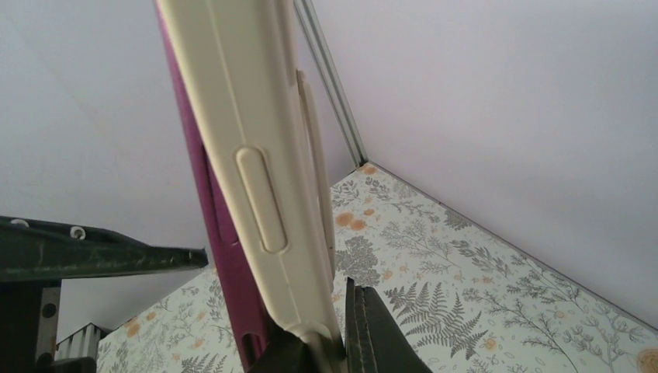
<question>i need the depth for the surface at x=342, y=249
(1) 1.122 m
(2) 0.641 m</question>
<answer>2</answer>
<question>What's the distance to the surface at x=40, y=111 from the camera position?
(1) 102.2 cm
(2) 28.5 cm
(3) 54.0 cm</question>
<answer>3</answer>
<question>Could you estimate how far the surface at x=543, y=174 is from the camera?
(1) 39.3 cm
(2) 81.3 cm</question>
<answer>1</answer>
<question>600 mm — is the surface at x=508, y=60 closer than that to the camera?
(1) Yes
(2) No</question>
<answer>1</answer>
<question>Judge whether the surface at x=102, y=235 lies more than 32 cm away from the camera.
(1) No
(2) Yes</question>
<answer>1</answer>
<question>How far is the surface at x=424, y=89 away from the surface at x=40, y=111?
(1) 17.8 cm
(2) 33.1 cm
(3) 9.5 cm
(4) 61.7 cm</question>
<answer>4</answer>
